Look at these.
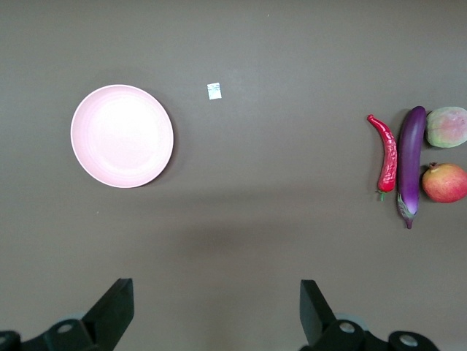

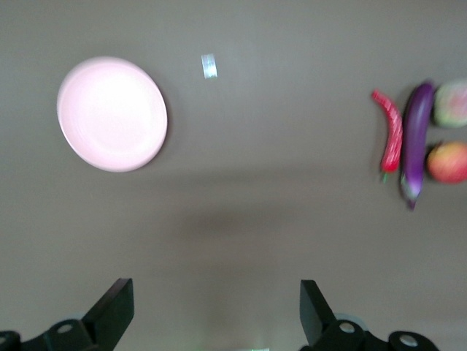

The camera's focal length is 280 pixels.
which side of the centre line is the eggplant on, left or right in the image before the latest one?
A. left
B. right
B. right
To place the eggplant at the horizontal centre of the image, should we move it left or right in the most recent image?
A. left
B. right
A. left
